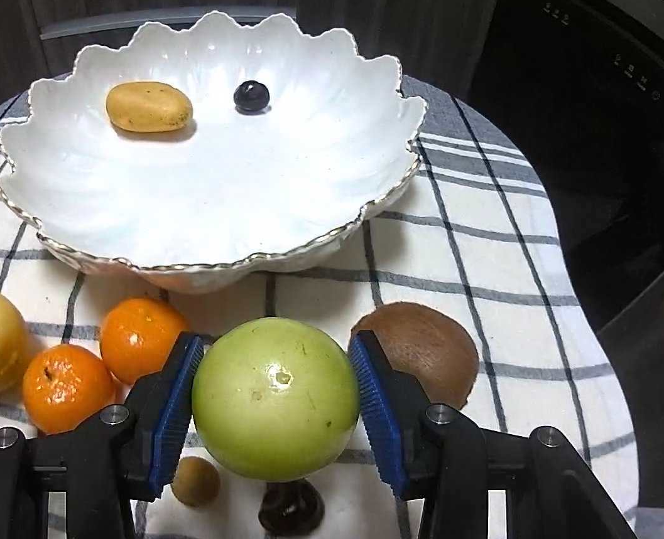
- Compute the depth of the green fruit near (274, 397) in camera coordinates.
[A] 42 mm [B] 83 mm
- [B] 83 mm
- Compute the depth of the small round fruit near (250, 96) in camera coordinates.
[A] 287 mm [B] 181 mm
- [A] 287 mm
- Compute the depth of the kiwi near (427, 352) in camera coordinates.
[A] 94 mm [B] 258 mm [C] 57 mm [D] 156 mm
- [D] 156 mm
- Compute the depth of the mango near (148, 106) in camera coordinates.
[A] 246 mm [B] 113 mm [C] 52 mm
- [A] 246 mm
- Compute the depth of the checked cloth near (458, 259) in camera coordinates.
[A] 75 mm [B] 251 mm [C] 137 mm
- [B] 251 mm
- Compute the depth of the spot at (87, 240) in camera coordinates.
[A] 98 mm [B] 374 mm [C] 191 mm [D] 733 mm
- [C] 191 mm
